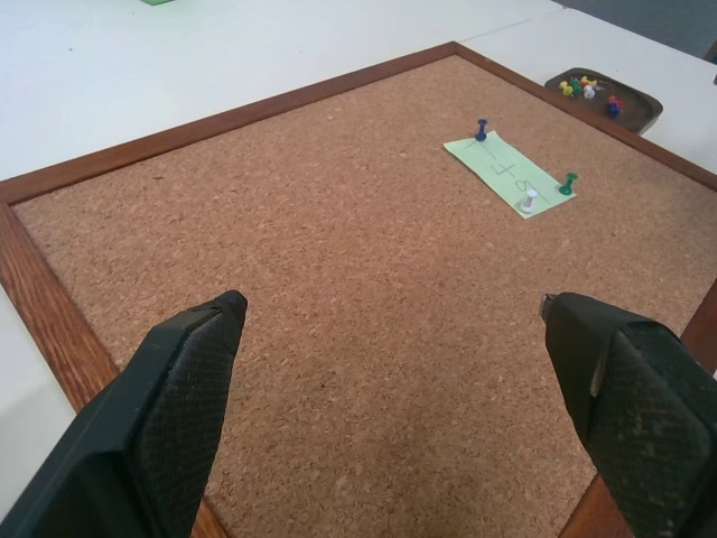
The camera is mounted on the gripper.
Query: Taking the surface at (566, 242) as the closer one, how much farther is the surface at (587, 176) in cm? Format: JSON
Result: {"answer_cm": 4.6}
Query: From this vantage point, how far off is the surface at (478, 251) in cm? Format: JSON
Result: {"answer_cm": 22.9}
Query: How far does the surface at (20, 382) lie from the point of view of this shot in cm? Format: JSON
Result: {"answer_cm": 15.8}
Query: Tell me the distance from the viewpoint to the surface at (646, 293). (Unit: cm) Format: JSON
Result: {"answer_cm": 22.6}
